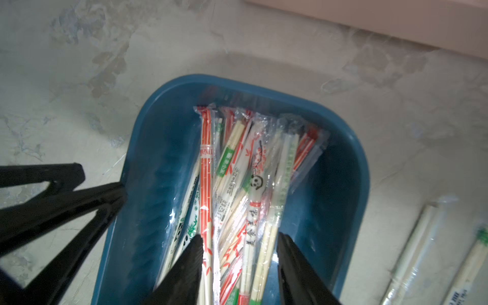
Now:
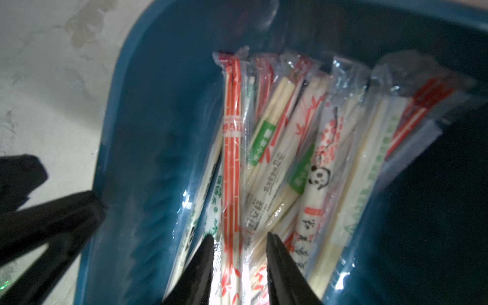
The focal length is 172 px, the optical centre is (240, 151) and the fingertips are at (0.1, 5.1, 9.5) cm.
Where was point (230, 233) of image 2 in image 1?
[205, 223]
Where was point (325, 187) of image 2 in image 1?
[260, 188]
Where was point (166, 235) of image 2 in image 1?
[160, 232]
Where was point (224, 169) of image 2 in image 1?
[201, 179]
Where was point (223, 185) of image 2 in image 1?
[200, 190]
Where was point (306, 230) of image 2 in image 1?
[252, 217]
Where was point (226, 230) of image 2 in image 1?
[202, 221]
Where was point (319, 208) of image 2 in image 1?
[258, 201]
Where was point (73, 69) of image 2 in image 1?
[91, 112]
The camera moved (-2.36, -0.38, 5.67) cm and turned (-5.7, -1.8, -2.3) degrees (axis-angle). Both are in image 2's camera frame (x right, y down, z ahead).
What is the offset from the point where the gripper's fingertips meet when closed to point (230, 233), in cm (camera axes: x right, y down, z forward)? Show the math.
In image 1: (205, 223)
Lens distortion: small
Without the rotation = (205, 223) rotated by (5.7, 1.8, 2.3) degrees = (209, 202)
Disparity in y = 202 - 233 = -31 px
Pixels from centre = 202 - 151 = 51 px
Depth = (focal length * move down - pixels from centre * move ahead) / disparity = (172 * (-0.38) - 51 * 5.67) / (-31) = (-65.36 - 289.17) / (-31) = -354.53 / (-31) = 11.4 cm
Right of the camera ~ -0.7 cm
Down from the camera ~ 5.1 cm
From the fingertips = (right, down, depth) - fingertips = (-0.7, 5.1, 11.4) - (0.1, 5.1, 9.5) = (-0.8, 0.0, 1.9) cm
Between the fingers? no
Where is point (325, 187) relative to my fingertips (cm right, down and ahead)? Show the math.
In image 1: (260, 188)
Lens distortion: small
Without the rotation = (260, 188) rotated by (5.7, 1.8, 2.3) degrees = (264, 171)
Disparity in x = 264 - 325 = -61 px
Pixels from centre = 264 - 240 = 24 px
Depth = (focal length * move right - pixels from centre * move ahead) / disparity = (172 * (-2.36) - 24 * 5.67) / (-61) = (-405.92 - 136.08) / (-61) = -542 / (-61) = 8.9 cm
Right of the camera = (x - centre x) * depth / focal length = (325 - 240) * 8.9 / 172 = 4.4 cm
Down from the camera = (y - centre y) * depth / focal length = (187 - 151) * 8.9 / 172 = 1.9 cm
From the fingertips = (right, down, depth) - fingertips = (4.4, 1.9, 8.9) - (0.1, 5.1, 9.5) = (4.3, -3.2, -0.6) cm
Between the fingers? no
